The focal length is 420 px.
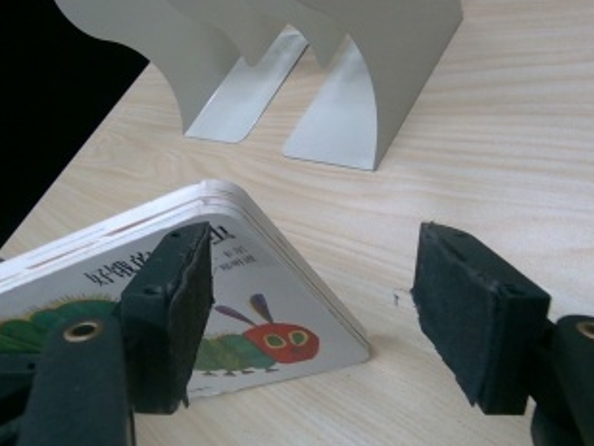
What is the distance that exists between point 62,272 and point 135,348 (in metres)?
0.082

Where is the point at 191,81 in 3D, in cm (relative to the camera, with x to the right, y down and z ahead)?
(-10.1, -13.5, 39.3)

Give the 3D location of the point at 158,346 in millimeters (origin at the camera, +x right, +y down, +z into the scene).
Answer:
(-24, 21, 70)

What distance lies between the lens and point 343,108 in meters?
0.304

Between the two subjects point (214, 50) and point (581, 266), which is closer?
point (581, 266)

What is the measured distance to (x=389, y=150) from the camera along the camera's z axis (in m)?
0.262

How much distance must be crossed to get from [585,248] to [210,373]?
0.588 ft

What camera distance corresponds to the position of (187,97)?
394mm

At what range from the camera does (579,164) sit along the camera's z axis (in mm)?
201

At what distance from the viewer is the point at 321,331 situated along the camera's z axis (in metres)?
0.180

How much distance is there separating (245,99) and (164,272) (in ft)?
1.067

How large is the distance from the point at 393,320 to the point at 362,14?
153mm

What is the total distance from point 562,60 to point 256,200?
200mm

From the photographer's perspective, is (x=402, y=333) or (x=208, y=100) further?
(x=208, y=100)

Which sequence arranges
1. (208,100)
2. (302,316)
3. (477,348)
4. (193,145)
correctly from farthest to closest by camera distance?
(208,100), (193,145), (302,316), (477,348)

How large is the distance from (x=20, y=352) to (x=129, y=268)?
0.285 ft

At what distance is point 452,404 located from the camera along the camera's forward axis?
0.172m

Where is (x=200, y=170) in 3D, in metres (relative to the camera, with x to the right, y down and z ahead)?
(-0.082, -0.045, 0.354)

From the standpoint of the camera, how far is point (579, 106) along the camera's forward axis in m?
0.216

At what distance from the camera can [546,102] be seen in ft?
0.742

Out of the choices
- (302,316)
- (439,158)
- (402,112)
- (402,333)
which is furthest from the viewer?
(402,112)

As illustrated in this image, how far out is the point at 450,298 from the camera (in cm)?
8.6

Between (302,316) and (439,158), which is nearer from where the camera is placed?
(302,316)
